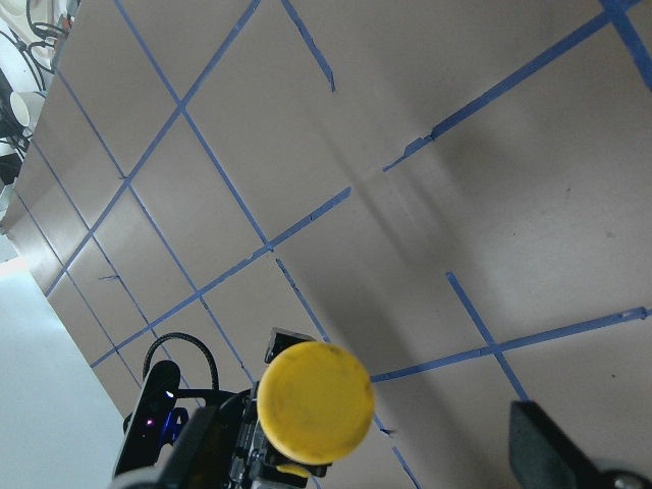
**Okay, how far behind point 538,172 does point 224,168 sit?
1: 24.4 centimetres
2: 13.9 centimetres**
1

**what is distance of point 384,187 to the camera
1: 53.6 centimetres
2: 87.8 centimetres**
1

**Point 250,176 closer than 40 centimetres to the lens?
1: No
2: Yes**
1

**Distance to point 116,83 exceeds distance to point 174,379 by how much?
1: 164.1 centimetres
2: 343.6 centimetres
3: 37.4 centimetres
4: 78.3 centimetres**
3

**Give the 3D distance separating point 224,168 and point 384,187.
1: 12.0 centimetres
2: 25.9 centimetres**
2

